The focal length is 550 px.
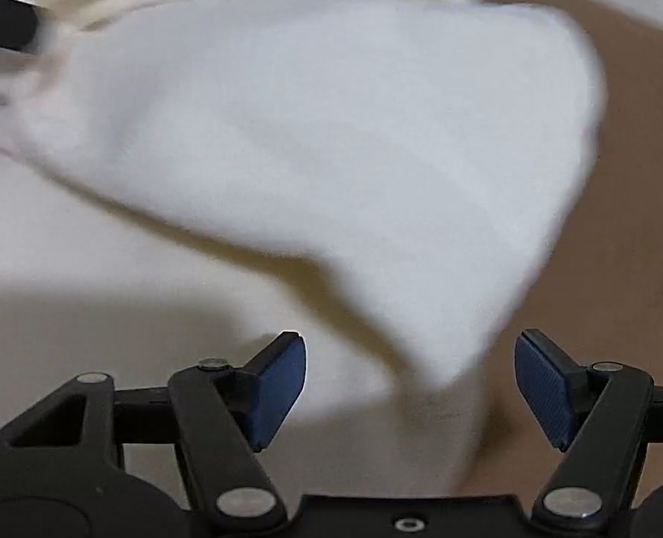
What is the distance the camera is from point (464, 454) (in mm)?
169

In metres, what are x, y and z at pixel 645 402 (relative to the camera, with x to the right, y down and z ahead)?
(0.051, 0.023, 0.079)

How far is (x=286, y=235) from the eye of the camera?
18.3 centimetres

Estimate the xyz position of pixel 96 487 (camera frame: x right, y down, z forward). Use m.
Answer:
(-0.030, 0.028, 0.062)

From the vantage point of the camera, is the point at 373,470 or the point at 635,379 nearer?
the point at 635,379

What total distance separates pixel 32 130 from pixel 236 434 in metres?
0.205

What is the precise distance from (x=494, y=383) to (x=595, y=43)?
29.9 cm

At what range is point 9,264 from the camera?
19.5 centimetres

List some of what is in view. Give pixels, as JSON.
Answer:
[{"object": "sleeve", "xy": [327, 149]}]

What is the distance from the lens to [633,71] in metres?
0.332

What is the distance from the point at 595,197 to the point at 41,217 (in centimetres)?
25.5

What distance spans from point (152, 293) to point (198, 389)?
106 millimetres

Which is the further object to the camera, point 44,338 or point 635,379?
point 44,338

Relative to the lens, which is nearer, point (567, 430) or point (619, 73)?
point (567, 430)

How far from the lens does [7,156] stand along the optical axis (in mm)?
226

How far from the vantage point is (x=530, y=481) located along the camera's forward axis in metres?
0.167

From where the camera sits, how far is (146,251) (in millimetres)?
201

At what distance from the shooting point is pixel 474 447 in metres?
0.171
